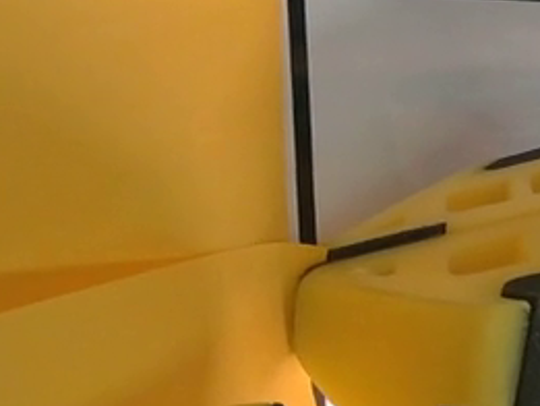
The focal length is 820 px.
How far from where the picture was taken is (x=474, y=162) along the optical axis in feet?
0.538

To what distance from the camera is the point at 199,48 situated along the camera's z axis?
11.5 cm

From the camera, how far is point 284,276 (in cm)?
12.4

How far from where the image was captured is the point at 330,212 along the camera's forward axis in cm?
13.6

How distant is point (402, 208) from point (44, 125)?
0.059 meters

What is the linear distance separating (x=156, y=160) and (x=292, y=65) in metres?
0.029

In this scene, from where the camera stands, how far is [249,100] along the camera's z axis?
0.122m

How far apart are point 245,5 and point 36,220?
0.044 metres

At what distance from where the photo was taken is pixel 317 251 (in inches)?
4.94

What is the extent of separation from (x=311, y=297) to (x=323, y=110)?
31mm

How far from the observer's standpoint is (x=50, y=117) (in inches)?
3.96

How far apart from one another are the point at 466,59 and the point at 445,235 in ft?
0.184

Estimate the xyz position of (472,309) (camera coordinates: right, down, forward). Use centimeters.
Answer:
(2.4, 1.2, 9.4)

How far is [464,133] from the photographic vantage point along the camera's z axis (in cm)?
16.1

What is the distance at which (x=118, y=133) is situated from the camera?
4.22 inches

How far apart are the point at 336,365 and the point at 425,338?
0.021 meters

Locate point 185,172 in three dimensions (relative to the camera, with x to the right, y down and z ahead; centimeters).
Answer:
(-1.1, -0.4, 11.5)

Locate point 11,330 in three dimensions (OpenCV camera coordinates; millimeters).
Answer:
(-29, 14, 97)
